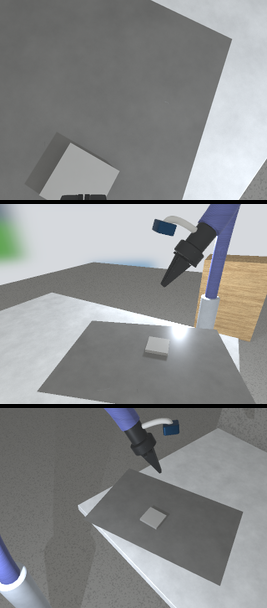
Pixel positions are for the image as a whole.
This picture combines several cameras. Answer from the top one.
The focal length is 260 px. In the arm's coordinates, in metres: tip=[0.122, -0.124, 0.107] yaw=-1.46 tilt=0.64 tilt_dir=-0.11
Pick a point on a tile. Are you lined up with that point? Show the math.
Tile: pixel (78, 176)
Where the gripper would land if lowered straight down: (71, 181)
Error right in the image ≈ 0.009 m
Error up in the image ≈ 0.006 m
Image right, in the arm's axes = (cos(yaw), sin(yaw)) = (cos(-1.46), sin(-1.46)) = (0.111, -0.994)
Image up, in the arm's axes = (-sin(yaw), cos(yaw)) = (0.994, 0.111)
Move = error right · image right + error up · image up = 0.009 · (0.111, -0.994) + 0.006 · (0.994, 0.111) = (0.007, -0.008) m
Goal = tip + move = (0.122, -0.124) + (0.007, -0.008) = (0.129, -0.132) m
Length of the move = √(0.007² + (-0.008)²) = 0.011 m
Lined up (within 0.02 m)? 0.011 < 0.02, so yes
